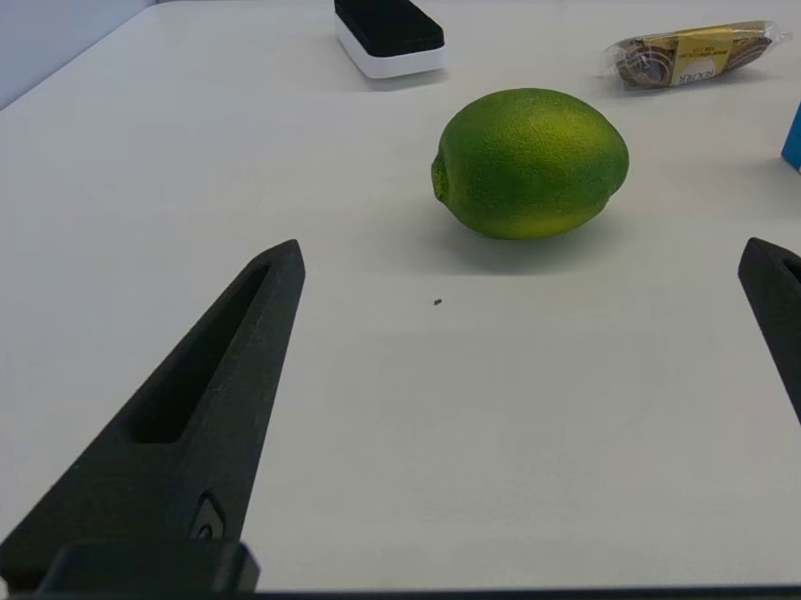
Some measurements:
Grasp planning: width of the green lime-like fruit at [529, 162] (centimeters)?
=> Looks like 9cm.
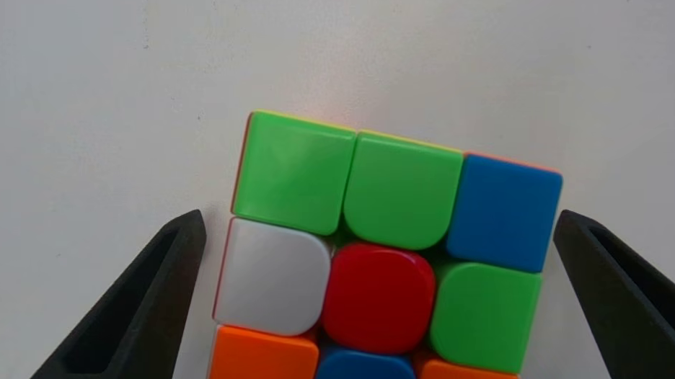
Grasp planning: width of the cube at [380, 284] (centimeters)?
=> Looks like 2cm.
